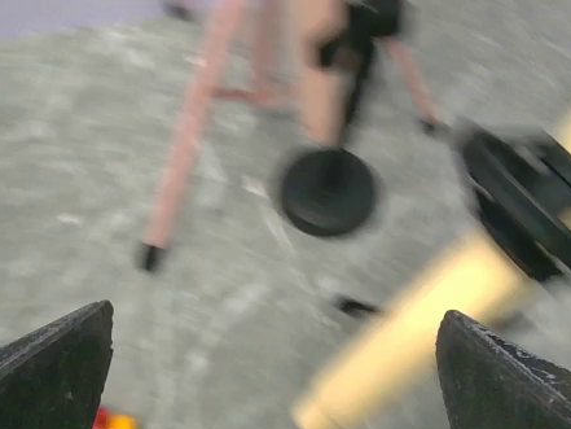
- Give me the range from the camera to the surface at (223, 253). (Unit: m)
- It's 0.521 metres away.
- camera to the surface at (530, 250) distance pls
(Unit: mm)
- I'd estimate 209 millimetres.
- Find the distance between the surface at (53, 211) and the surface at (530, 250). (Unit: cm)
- roughly 44.0 centimetres
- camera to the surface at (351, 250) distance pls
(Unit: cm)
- Roughly 54.0 centimetres from the viewpoint.
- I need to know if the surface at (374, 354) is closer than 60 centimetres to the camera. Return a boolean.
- True
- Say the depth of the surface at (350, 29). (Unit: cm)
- It's about 39.1 centimetres away.
